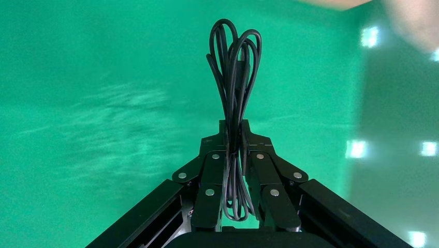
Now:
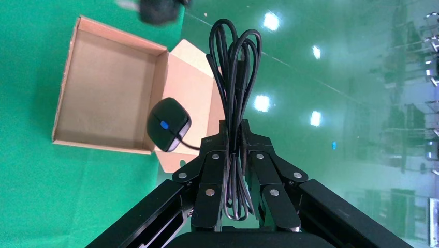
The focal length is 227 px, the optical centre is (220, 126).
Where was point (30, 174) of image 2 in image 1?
[209, 28]
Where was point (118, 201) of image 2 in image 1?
[309, 82]
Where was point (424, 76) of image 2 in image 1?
out of view
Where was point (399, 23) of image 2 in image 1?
out of view
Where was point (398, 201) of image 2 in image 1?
out of view
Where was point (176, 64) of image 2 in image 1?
out of view
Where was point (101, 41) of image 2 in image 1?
out of view
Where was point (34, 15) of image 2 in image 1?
out of view
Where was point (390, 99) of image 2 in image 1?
out of view
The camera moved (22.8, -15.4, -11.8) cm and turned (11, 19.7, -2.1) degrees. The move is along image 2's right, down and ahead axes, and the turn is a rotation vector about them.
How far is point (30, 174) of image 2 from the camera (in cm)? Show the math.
Same point in image 1: (209, 28)
Lens distortion: small
Without the rotation = (209, 28) rotated by (-11, -19.7, 2.1) degrees = (132, 70)
Disparity in y = 70 − 174 = -104 px
Pixels from centre = 70 − 126 = -56 px
Depth = (focal length × move down − pixels from centre × move ahead) ÷ disparity = (227 × (-15.4) − (-56) × (-11.8)) ÷ (-104) = (-3495.8 − 660.8) ÷ (-104) = -4156.6 ÷ (-104) = 40.0 cm
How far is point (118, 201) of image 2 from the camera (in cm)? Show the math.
Same point in image 1: (309, 82)
Lens distortion: small
Without the rotation = (309, 82) rotated by (-11, -19.7, 2.1) degrees = (226, 130)
Disparity in x = 226 − 118 = 108 px
Pixels from centre = 226 − 220 = 6 px
Depth = (focal length × move right − pixels from centre × move ahead) ÷ disparity = (227 × 22.8 − 6 × (-11.8)) ÷ 108 = (5175.6 − (-70.8)) ÷ 108 = 5246.4 ÷ 108 = 48.6 cm
